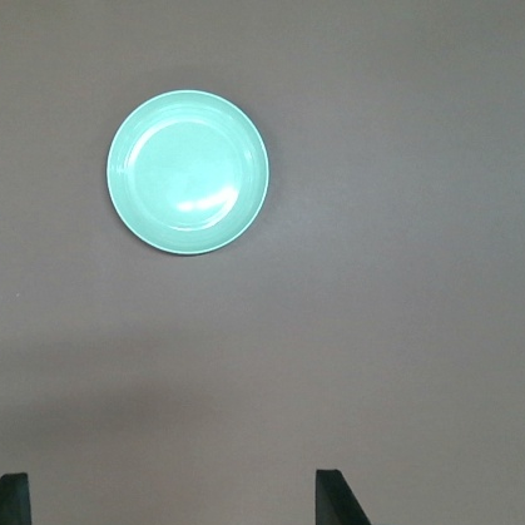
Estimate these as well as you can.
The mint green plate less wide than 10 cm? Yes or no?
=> no
